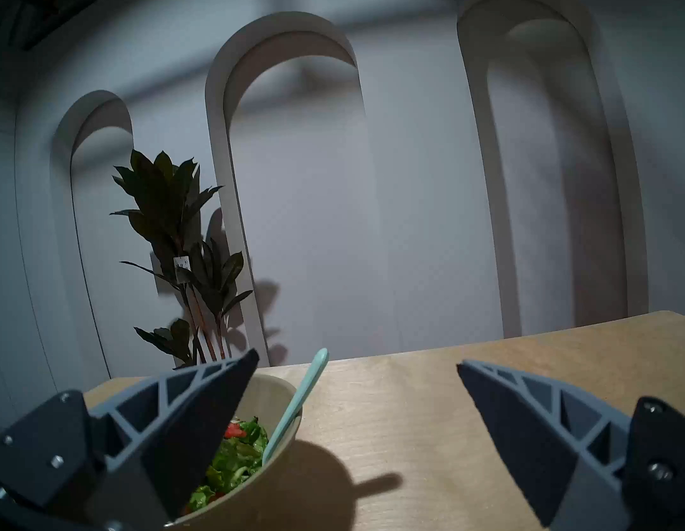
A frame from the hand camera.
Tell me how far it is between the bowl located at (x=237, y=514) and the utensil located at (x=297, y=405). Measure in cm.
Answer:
About 8.1cm, straight-line.
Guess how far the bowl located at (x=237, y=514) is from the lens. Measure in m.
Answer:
Approximately 0.163m.
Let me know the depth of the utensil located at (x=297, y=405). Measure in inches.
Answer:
8.8in from the camera.
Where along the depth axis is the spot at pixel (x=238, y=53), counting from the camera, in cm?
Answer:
Estimated at 161.9cm.
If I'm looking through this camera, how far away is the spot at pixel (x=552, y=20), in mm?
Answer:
About 1394mm.
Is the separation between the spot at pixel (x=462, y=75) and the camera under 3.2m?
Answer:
Yes.
